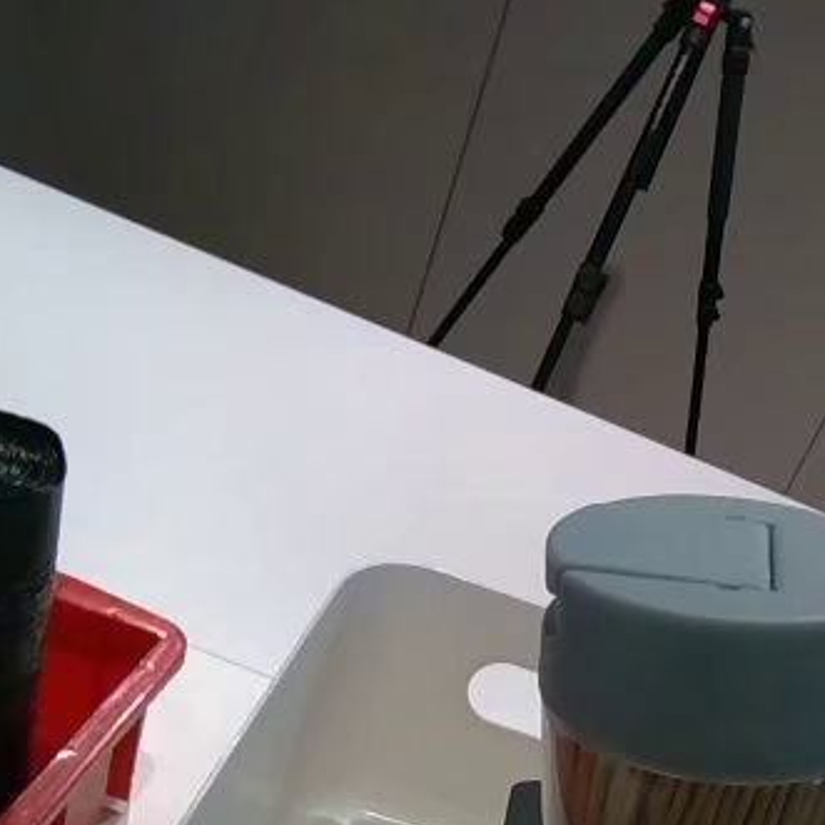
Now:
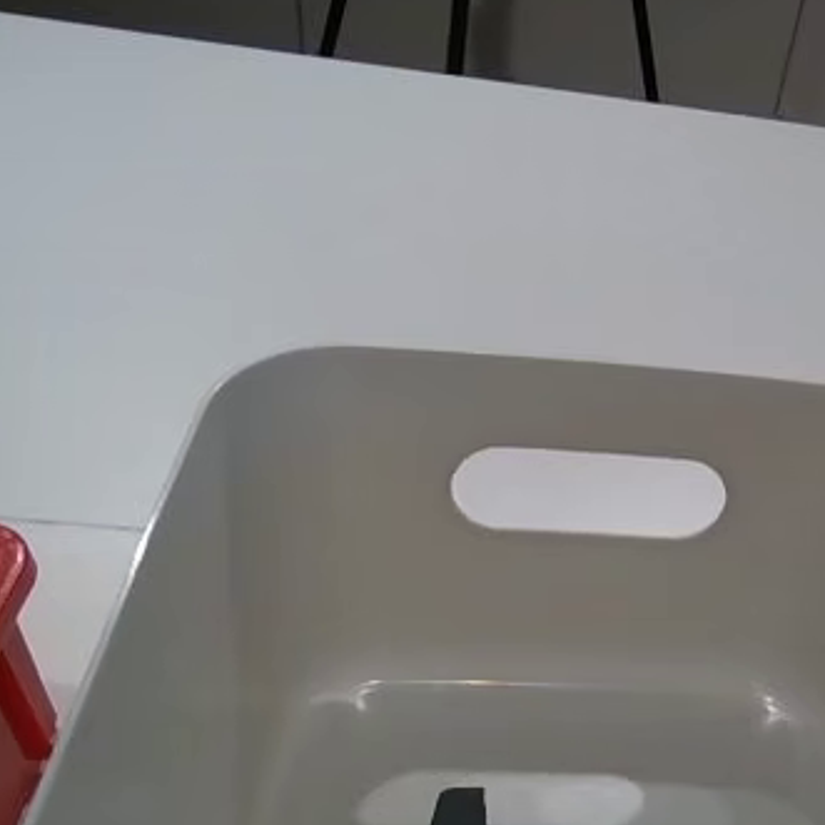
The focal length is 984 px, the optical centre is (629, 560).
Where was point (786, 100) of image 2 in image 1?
[799, 482]
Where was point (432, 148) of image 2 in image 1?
[506, 446]
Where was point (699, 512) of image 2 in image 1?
hidden
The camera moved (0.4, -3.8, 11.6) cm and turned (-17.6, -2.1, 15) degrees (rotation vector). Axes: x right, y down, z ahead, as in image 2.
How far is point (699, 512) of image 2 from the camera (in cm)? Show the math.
Match in image 1: hidden, so can't triangulate
Depth by eye: about 44.2 cm
